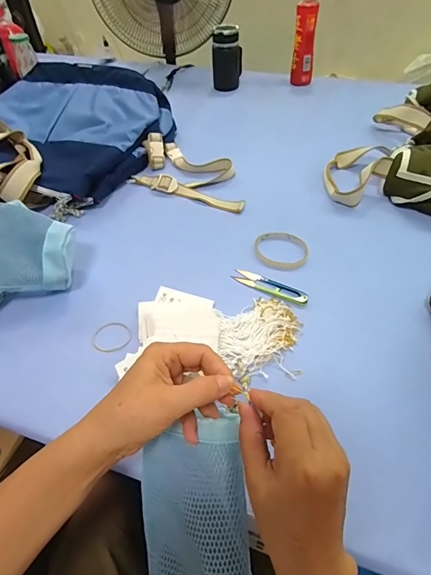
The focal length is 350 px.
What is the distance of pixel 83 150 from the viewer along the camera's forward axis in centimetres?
69.0

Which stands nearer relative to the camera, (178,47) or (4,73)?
(4,73)

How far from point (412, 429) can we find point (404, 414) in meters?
0.02

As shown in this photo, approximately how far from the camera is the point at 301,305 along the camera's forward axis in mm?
507

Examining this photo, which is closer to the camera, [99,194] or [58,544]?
[58,544]

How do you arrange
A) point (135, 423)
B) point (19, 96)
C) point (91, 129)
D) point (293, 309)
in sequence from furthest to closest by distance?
point (19, 96), point (91, 129), point (293, 309), point (135, 423)

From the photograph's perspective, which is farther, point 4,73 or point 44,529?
point 4,73

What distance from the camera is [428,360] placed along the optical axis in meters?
0.43

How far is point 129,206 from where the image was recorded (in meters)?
0.68

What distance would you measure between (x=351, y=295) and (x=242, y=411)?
31.8 cm

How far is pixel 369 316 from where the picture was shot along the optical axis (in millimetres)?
490

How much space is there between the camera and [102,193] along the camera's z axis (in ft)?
2.25

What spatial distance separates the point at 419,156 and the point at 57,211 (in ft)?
2.19

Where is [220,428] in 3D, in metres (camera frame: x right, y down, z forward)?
(0.004, 0.113, 0.284)

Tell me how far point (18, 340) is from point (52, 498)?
278 mm

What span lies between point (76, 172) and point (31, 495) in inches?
21.76

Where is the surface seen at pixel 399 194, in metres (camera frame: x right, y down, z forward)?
(0.335, -0.170, 0.645)

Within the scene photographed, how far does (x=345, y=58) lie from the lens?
6.174 feet

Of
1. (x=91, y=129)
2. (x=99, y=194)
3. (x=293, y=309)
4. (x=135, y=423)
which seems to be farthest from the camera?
(x=91, y=129)

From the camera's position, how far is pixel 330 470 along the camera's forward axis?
0.728 feet

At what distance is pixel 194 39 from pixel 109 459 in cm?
136.7

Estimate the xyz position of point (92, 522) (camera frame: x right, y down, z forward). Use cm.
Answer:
(-18.6, 35.5, 53.7)

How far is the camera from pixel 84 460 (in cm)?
24.8
